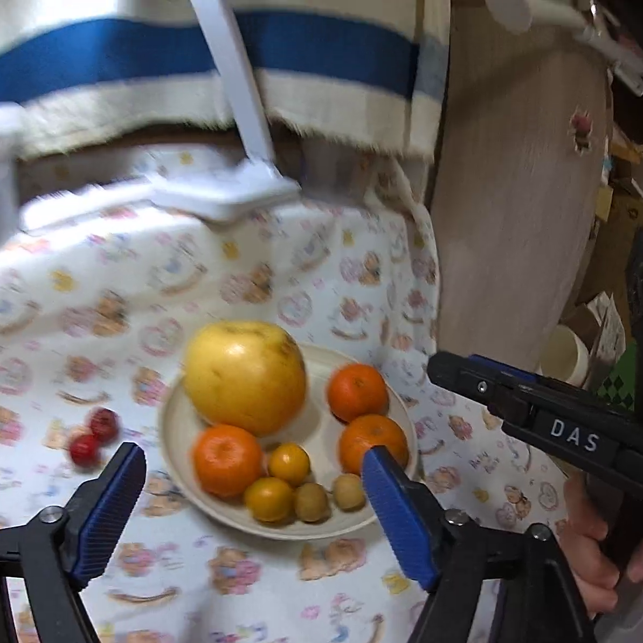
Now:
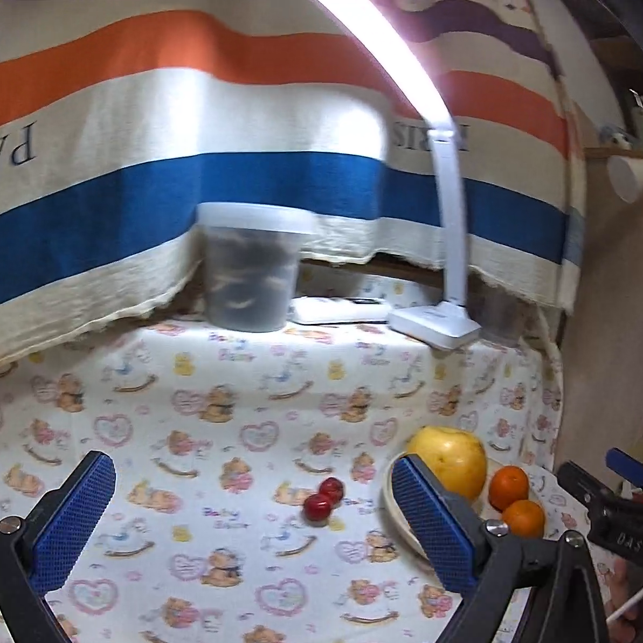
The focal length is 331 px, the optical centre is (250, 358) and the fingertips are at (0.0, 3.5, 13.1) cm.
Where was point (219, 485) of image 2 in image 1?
out of view
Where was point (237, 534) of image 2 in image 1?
[11, 495]
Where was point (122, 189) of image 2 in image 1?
out of view
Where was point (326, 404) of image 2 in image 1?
[68, 322]
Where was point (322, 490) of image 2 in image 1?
[91, 426]
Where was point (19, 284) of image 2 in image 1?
out of view
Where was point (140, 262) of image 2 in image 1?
out of view
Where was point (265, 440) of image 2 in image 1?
[17, 379]
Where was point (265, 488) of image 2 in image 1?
[36, 433]
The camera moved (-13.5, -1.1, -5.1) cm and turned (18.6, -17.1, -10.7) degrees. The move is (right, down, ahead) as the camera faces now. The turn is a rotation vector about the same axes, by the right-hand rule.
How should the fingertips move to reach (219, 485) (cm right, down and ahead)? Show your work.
Same point in image 1: out of view, so can't triangulate
Estimated depth ≈ 28.8 cm
Right of the camera ≈ -2.9 cm
Down from the camera ≈ 11.7 cm
From the fingertips = (right, down, depth) − fingertips = (-2.9, 11.7, 28.8) − (0.0, 3.5, 13.1) = (-2.9, 8.2, 15.7) cm
Would closing now pinch that exact spot? no
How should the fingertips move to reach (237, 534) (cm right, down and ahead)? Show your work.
Same point in image 1: (11, 495)
Lens distortion: too large to triangulate
Estimated depth ≈ 24.4 cm
Right of the camera ≈ -1.1 cm
Down from the camera ≈ 14.5 cm
From the fingertips = (right, down, depth) − fingertips = (-1.1, 14.5, 24.4) − (0.0, 3.5, 13.1) = (-1.1, 11.0, 11.3) cm
Would closing now pinch that exact spot? no
